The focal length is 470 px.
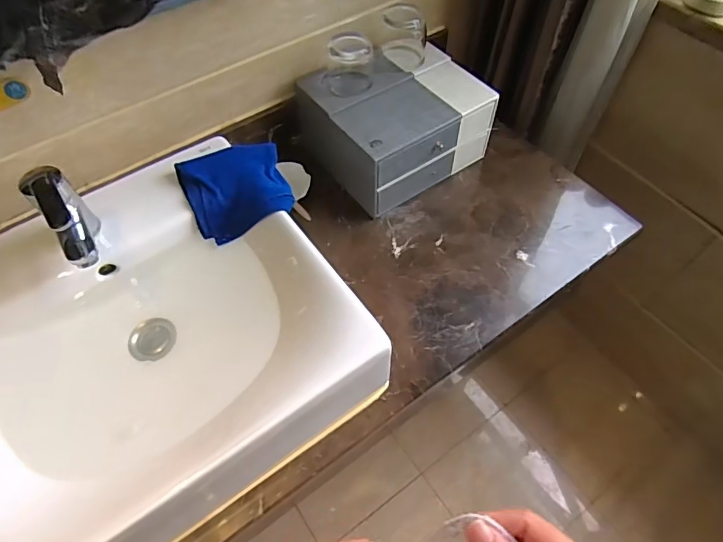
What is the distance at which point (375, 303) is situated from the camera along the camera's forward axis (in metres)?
0.702

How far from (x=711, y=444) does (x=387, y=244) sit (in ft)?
3.634

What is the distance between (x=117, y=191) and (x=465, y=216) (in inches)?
20.69

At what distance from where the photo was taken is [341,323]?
55.6cm

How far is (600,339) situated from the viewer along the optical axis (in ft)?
4.442

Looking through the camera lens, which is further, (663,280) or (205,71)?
(663,280)

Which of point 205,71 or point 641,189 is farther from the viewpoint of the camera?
point 641,189

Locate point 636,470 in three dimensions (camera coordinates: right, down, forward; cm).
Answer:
(70.4, 51.2, 121.5)

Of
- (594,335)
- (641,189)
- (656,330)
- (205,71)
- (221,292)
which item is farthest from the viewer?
(594,335)

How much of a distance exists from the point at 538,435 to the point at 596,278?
44.9 cm

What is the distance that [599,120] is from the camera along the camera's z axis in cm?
99.4

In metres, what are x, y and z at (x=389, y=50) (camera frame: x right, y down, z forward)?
(0.049, -0.384, 0.827)

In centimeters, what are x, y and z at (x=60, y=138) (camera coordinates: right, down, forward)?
(-40.0, -17.6, 63.2)

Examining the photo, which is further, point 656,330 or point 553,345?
point 553,345

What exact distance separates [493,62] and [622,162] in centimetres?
35.1

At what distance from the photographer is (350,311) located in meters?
0.558

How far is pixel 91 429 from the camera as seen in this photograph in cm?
52.3

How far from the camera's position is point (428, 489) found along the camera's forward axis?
3.862ft

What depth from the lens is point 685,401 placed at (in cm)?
128.5

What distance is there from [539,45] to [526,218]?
1.151ft

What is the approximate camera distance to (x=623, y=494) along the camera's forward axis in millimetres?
1191

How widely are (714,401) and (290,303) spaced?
1.212 m

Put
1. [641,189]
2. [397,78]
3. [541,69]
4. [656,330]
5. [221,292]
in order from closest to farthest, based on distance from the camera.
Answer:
[221,292] → [397,78] → [541,69] → [641,189] → [656,330]
